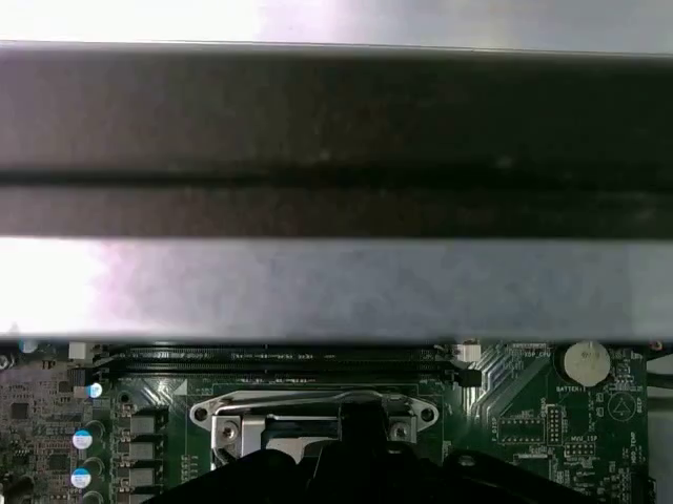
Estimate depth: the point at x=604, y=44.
Approx. 8.0 inches
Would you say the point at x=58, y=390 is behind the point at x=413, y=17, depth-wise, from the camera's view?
No
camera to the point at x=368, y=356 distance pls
Approx. 6.8 inches
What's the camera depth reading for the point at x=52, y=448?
Approx. 6.7 inches
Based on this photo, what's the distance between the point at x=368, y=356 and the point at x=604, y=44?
Approx. 7.5 inches
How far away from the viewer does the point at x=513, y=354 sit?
Approx. 7.0 inches
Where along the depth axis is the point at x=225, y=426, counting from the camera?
Approx. 6.6 inches
